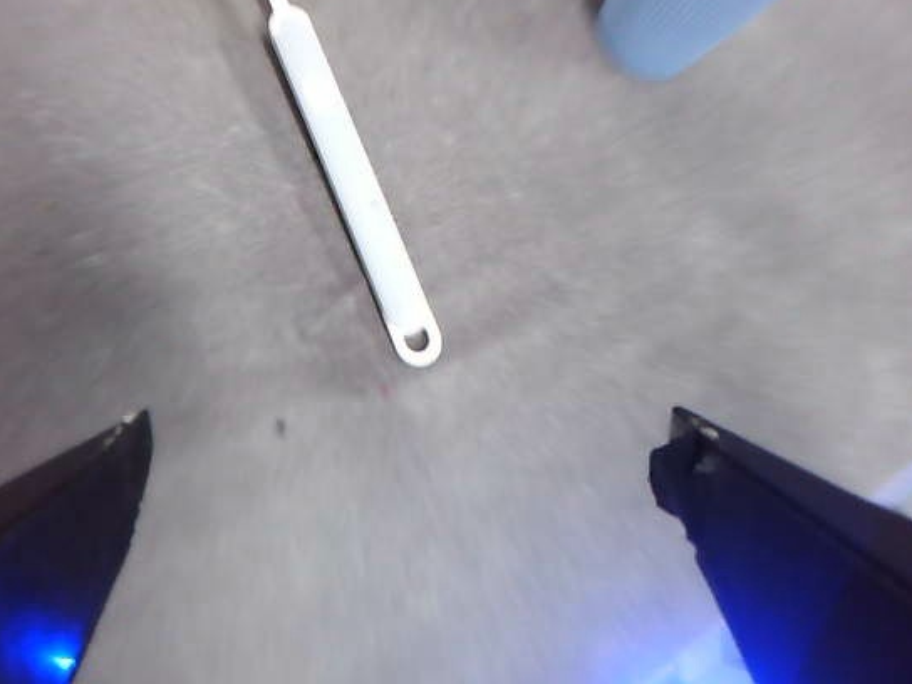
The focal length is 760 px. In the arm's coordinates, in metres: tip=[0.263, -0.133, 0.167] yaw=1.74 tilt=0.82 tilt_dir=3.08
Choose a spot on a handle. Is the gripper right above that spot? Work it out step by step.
Handle: at (409, 322)
Where the gripper would land: (305, 539)
Error right in the picture ≈ 0.037 m
Error up in the picture ≈ 0.083 m
Picture right, in the arm's axes = (cos(yaw), sin(yaw)) = (cos(1.74), sin(1.74)) = (-0.168, 0.986)
Picture up, in the arm's axes = (-sin(yaw), cos(yaw)) = (-0.986, -0.168)
Move = error right × picture right + error up × picture up = 0.037 × (-0.168, 0.986) + 0.083 × (-0.986, -0.168) = (-0.088, 0.023) m
New position = tip + move = (0.263, -0.133) + (-0.088, 0.023) = (0.175, -0.110) m
Distance to move = √((-0.088)² + 0.023²) = 0.091 m
Lined up (within 0.02 m)? 0.091 ≥ 0.02, so no
